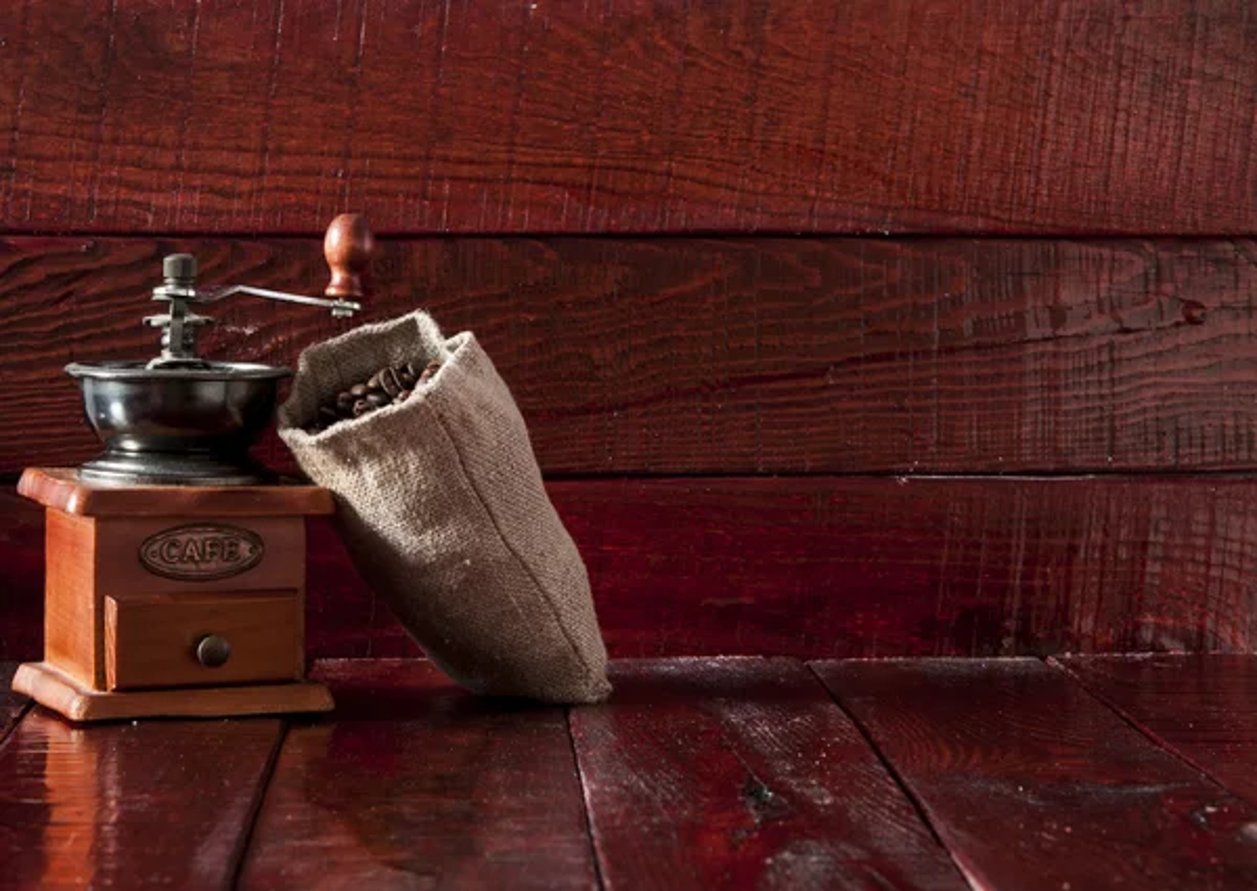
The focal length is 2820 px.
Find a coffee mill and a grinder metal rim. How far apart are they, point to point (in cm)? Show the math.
Coffee mill: pixel (181, 525), depth ≈ 112.2 cm
Grinder metal rim: pixel (177, 372), depth ≈ 111.8 cm
Difference in the image plane ≈ 6.1 cm
Depth difference = 112.2 − 111.8 = 0.4 cm
Distance = √(difference in the image plane² + depth difference²) = √(6.1² + 0.4²) = 6.1 cm
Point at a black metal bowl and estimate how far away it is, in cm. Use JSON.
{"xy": [177, 420], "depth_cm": 112.1}
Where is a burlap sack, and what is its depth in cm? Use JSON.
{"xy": [451, 514], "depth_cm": 112.2}
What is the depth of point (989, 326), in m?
1.31
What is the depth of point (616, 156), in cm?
128.3
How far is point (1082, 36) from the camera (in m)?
1.31
